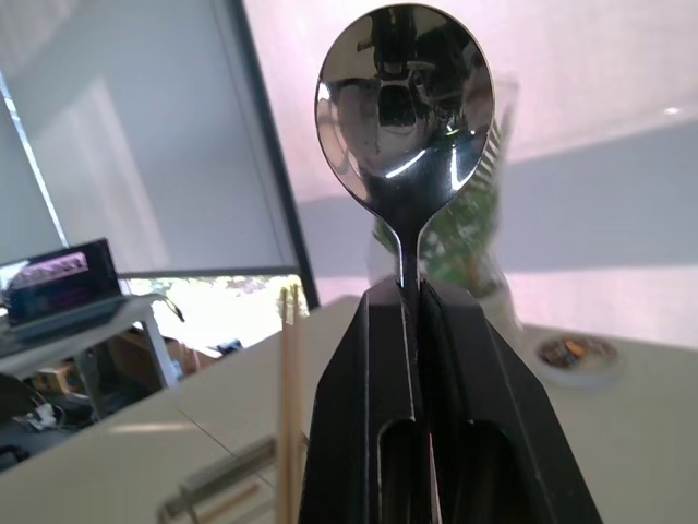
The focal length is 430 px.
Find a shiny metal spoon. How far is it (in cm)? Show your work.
Position in the image: (406, 95)
Endpoints: (316, 122), (465, 182)
Size in pixels = √((465 − 316)² + (182 − 122)²) = 161 px
True size ≈ 4.1 cm
Depth = focal length × true size / size in pixels = 430 × 4.1 / 161 = 11.0 cm
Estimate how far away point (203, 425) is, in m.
0.542
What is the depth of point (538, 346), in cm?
50.9
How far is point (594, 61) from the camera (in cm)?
59.0
